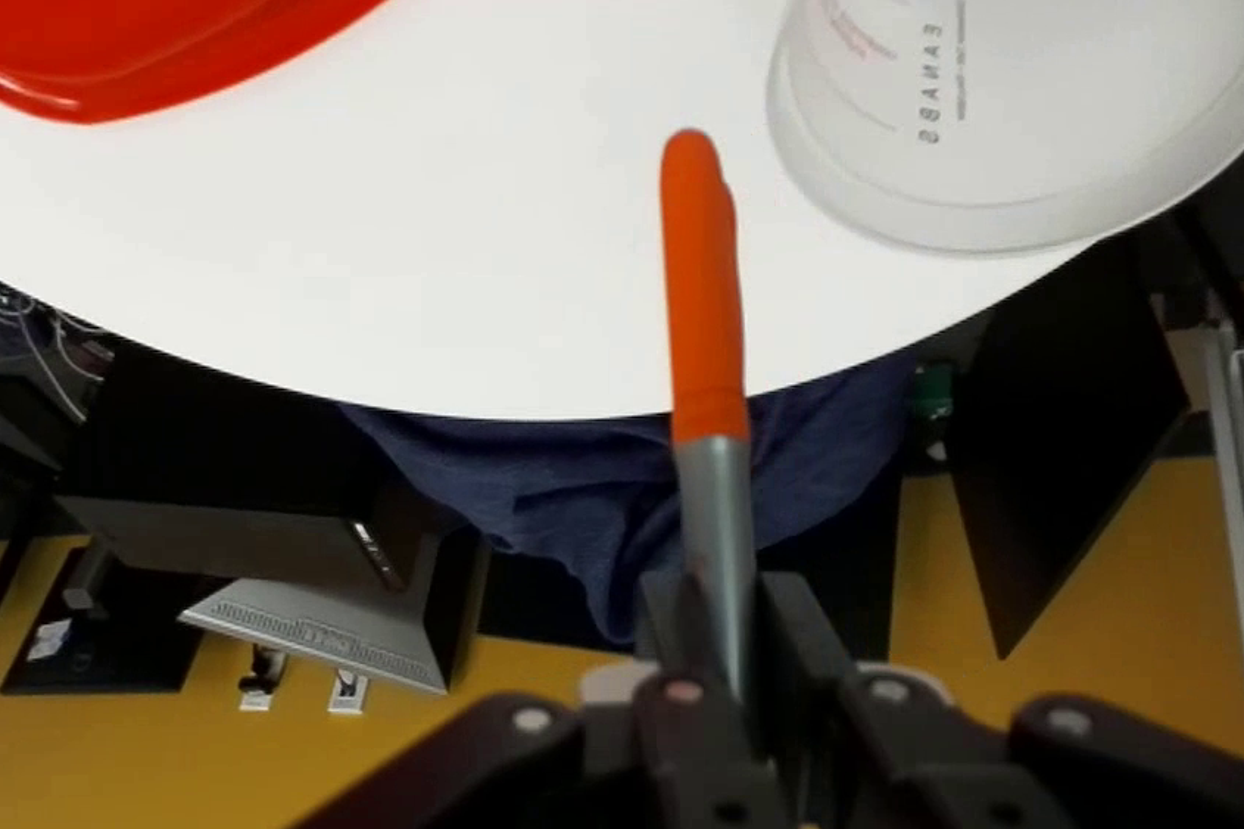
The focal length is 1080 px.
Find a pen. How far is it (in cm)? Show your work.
Pixel: (704, 287)
Edges: (672, 421), (747, 417)
Size in the image = √((747 − 672)² + (421 − 417)²) = 75 px
Real size ≈ 1.1 cm
Depth = focal length × real size / size in the image = 1080 × 1.1 / 75 = 15.8 cm
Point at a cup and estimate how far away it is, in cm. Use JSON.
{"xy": [1047, 127], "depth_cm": 23.3}
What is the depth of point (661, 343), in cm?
46.5
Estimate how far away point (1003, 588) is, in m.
1.235
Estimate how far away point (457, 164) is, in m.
0.394
